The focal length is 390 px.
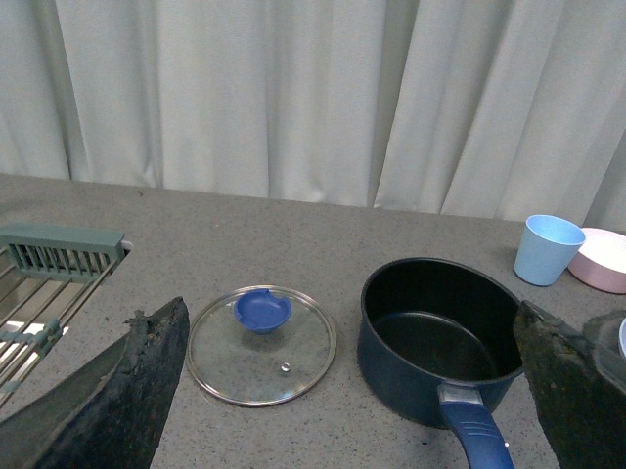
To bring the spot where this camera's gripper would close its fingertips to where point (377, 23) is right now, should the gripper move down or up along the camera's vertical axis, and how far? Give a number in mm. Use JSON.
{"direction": "up", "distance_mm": 331}

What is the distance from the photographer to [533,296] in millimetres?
550

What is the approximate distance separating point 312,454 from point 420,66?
531 millimetres

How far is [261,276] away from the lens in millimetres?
546

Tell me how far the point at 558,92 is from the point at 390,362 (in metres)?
0.527

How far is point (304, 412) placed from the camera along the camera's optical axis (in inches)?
14.72

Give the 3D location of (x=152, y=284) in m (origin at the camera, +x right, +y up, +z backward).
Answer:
(-0.214, -0.058, -0.518)

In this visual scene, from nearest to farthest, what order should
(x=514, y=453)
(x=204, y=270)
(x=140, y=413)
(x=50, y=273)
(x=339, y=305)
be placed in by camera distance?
1. (x=140, y=413)
2. (x=514, y=453)
3. (x=339, y=305)
4. (x=204, y=270)
5. (x=50, y=273)

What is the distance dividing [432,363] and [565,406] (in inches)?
14.51

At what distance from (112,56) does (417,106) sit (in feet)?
1.601

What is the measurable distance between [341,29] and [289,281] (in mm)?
375

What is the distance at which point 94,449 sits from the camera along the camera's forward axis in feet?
0.209

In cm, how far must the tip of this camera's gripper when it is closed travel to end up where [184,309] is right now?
4.2

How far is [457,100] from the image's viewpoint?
0.624 meters

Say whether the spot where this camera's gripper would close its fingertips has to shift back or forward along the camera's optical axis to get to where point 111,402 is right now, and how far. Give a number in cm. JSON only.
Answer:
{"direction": "back", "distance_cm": 3.5}

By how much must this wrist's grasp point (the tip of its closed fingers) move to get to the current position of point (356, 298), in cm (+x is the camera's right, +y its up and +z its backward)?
(4.8, -5.8, -41.7)

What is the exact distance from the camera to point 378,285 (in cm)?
43.3

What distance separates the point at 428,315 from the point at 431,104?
339 millimetres

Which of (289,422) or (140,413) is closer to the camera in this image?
(140,413)

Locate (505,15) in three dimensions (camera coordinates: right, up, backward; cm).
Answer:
(27.5, 32.4, -55.3)

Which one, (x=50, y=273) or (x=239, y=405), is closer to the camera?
(x=239, y=405)

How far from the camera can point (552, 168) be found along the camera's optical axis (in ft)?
2.166

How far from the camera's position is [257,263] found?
569 mm

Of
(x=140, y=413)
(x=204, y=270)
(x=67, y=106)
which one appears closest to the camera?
(x=140, y=413)

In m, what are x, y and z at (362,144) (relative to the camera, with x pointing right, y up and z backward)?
(0.084, 0.164, -0.657)

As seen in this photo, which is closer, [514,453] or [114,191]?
[514,453]

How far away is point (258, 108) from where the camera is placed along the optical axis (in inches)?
25.26
